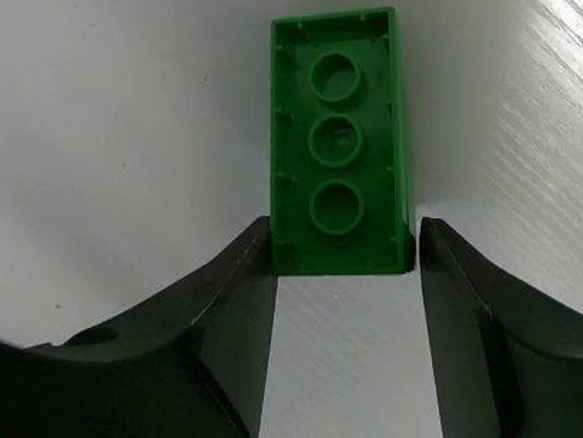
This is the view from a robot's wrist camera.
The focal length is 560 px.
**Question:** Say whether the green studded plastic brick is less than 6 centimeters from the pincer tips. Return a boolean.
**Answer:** True

